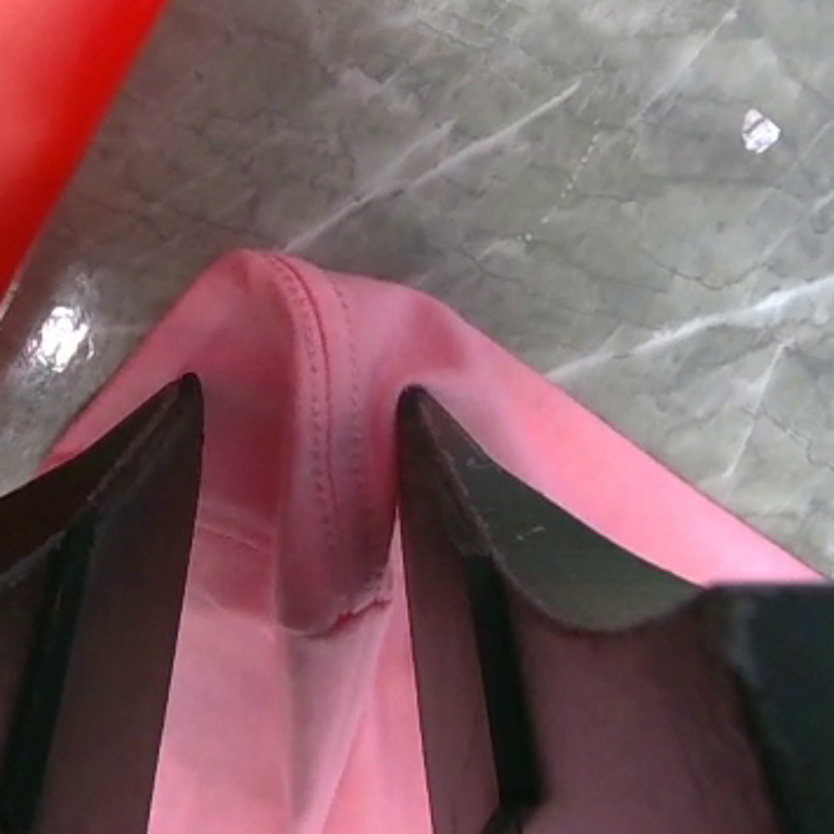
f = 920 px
sideways move to the pink cloth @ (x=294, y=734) = 0.001 m left
